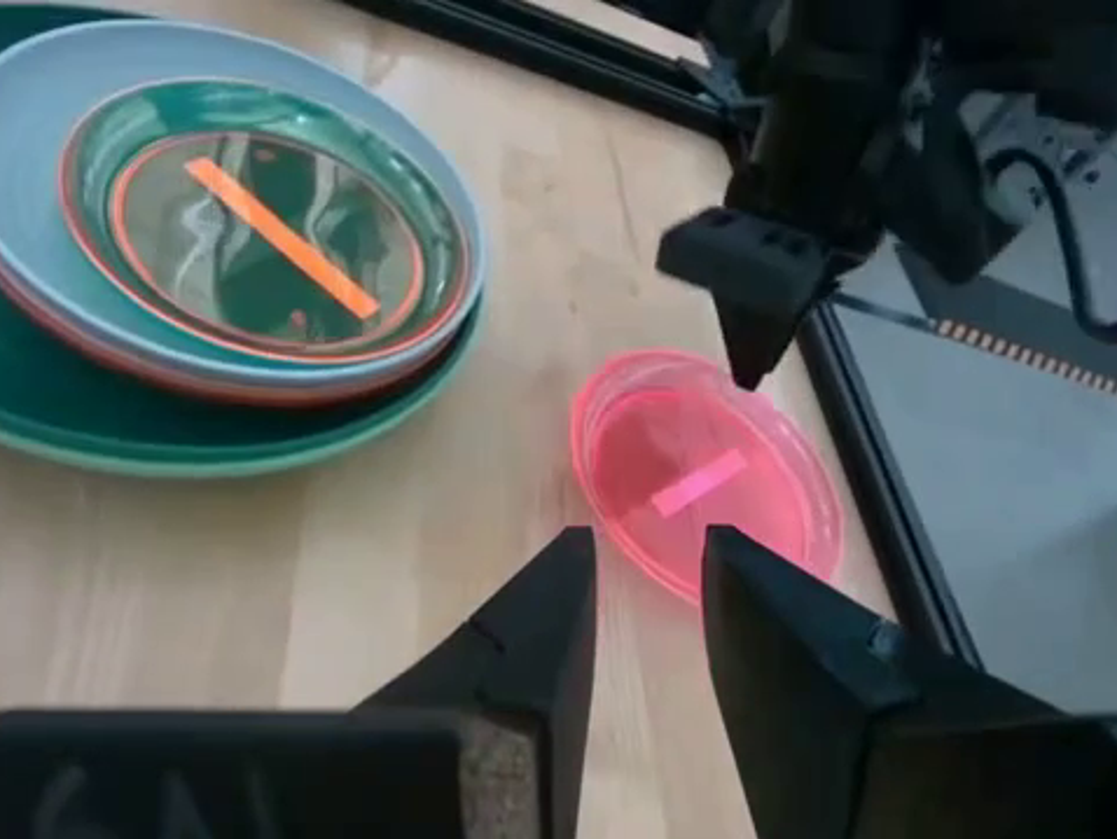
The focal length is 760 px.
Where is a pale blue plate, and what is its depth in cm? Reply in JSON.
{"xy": [31, 118], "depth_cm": 27.6}
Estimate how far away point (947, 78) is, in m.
0.27
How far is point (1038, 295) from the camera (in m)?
3.07
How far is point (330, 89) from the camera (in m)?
0.35
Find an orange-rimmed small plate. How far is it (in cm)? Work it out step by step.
Pixel: (265, 223)
Edges: (75, 128), (455, 318)
Apparent size = sqrt((455 - 75)**2 + (318 - 128)**2) = 425 px
Physical size ~ 15.8 cm
Distance = focal length * physical size / apparent size = 760 * 15.8 / 425 = 28.3 cm
